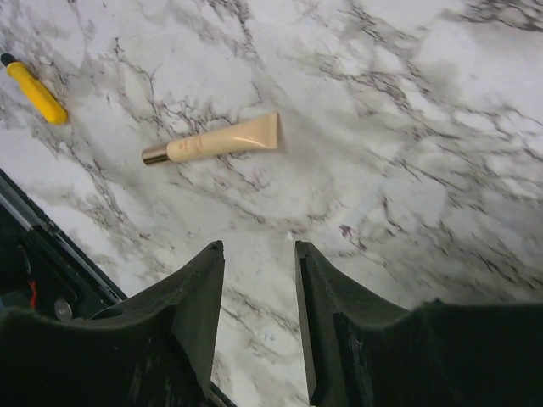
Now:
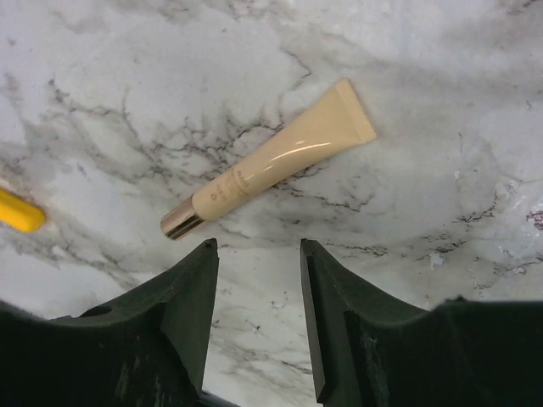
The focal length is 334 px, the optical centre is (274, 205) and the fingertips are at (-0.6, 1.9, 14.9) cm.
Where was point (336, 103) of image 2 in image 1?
[266, 123]
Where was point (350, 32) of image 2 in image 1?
[287, 90]
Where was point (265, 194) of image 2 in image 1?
[211, 159]
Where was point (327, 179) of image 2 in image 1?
[248, 164]
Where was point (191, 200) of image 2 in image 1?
[167, 144]
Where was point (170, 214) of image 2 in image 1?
[150, 148]
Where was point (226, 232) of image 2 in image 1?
[180, 175]
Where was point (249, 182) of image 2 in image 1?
[204, 146]
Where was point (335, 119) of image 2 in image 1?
[261, 131]
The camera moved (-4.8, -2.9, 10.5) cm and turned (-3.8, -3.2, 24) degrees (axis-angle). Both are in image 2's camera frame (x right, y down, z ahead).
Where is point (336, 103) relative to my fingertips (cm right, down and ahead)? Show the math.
Same point in image 1: (266, 123)
Lens distortion: small
Corrected for the turn = (266, 123) rotated by (3.8, 3.2, -24) degrees = (246, 107)
Shift in x = 246 - 336 = -90 px
Pixels from centre = 246 - 274 = -28 px
Depth = (focal length · move right - pixels from centre · move ahead) / shift = (334 · (-4.8) - (-28) · 10.5) / (-90) = (-1603.2 - (-294)) / (-90) = -1309.2 / (-90) = 14.5 cm
Right of the camera = (x - centre x) · depth / focal length = (336 - 274) · 14.5 / 334 = 2.7 cm
Down from the camera = (y - centre y) · depth / focal length = (103 - 205) · 14.5 / 334 = -4.4 cm
Offset = (right, down, depth) - fingertips = (2.7, -4.4, 14.5) - (-0.6, 1.9, 14.9) = (3.3, -6.3, -0.4) cm
If I closed now, would that point be between the fingertips? no
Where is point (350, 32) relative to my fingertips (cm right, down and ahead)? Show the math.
Same point in image 1: (287, 90)
Lens distortion: small
Corrected for the turn = (287, 90) rotated by (3.8, 3.2, -24) degrees = (252, 66)
Shift in x = 252 - 350 = -98 px
Pixels from centre = 252 - 274 = -22 px
Depth = (focal length · move right - pixels from centre · move ahead) / shift = (334 · (-4.8) - (-22) · 10.5) / (-98) = (-1603.2 - (-231)) / (-98) = -1372.2 / (-98) = 14.0 cm
Right of the camera ≈ 3.3 cm
Down from the camera ≈ -7.4 cm
Offset = (right, down, depth) - fingertips = (3.3, -7.4, 14.0) - (-0.6, 1.9, 14.9) = (3.9, -9.3, -0.9) cm
If I closed now, would that point be between the fingertips? no
